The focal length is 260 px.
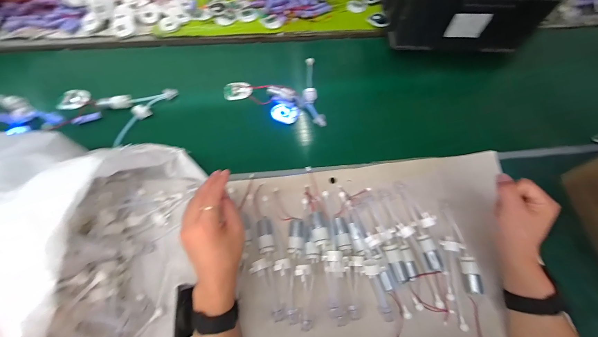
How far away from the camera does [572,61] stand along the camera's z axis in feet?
2.184

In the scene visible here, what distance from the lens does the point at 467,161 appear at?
528 millimetres

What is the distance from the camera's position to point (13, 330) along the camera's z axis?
24.0 cm

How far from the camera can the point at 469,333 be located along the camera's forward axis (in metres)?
0.409

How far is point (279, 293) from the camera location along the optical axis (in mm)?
425

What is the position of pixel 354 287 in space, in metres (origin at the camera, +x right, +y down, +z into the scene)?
(0.093, 0.200, 0.431)

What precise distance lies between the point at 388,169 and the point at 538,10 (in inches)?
22.35

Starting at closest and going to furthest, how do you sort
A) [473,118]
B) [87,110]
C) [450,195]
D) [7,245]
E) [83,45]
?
[7,245]
[450,195]
[87,110]
[83,45]
[473,118]

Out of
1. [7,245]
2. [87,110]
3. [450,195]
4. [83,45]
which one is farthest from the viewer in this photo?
[83,45]

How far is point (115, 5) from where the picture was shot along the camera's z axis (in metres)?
0.689

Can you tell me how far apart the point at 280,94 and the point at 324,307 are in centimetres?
44.9

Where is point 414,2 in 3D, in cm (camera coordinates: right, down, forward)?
(26.5, -38.3, 59.3)

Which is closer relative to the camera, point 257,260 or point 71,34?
point 257,260

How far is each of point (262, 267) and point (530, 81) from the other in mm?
968

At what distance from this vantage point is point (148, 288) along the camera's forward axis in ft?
1.426

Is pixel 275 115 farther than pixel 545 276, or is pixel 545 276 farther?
pixel 275 115

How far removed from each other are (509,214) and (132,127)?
28.34 inches

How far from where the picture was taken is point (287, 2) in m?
0.750

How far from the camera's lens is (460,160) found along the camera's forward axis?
52.5 centimetres

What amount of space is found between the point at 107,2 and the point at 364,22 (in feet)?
2.286

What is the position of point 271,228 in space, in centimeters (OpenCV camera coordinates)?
(-5.0, 10.8, 46.3)

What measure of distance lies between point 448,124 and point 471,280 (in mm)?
918

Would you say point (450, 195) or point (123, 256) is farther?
point (450, 195)
